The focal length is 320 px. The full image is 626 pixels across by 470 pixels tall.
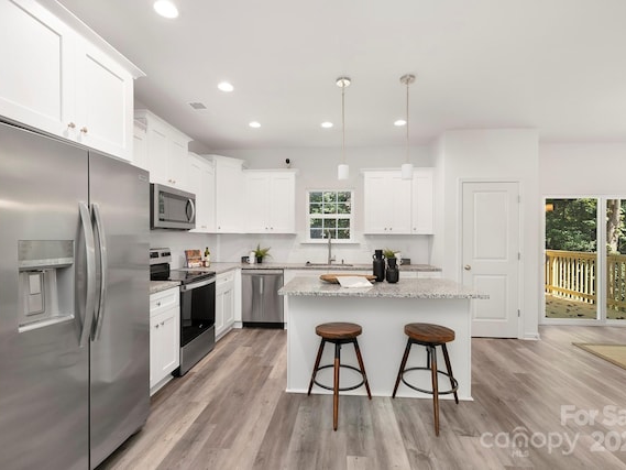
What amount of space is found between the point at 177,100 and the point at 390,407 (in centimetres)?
358

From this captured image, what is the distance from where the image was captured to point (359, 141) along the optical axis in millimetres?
4930

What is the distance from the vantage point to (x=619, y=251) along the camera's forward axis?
193 inches

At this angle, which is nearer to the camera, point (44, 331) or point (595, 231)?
point (44, 331)

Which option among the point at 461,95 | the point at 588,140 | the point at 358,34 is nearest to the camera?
the point at 358,34

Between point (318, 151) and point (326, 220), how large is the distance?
115 cm

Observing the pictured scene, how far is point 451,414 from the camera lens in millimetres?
2423

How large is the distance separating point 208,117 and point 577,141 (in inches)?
208

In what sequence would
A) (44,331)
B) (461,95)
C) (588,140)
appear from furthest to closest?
(588,140)
(461,95)
(44,331)

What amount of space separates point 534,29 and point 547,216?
3.66m

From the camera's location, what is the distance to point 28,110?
1.55 m

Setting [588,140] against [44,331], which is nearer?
[44,331]

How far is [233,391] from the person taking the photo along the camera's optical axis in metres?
2.83

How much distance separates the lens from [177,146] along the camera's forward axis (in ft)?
12.4

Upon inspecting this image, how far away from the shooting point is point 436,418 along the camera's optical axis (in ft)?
7.21

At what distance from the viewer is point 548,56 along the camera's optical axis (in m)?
2.54

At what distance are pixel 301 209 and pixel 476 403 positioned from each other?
3670 millimetres

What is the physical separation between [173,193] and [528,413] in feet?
12.2

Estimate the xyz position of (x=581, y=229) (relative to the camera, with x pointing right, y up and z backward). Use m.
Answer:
(4.23, 0.09, -4.96)

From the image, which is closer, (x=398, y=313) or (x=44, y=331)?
(x=44, y=331)

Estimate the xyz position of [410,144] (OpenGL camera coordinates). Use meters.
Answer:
(1.57, 1.44, -5.12)

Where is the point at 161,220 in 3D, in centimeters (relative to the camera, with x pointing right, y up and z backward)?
(-146, 14, -315)

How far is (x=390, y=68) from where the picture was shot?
9.05ft
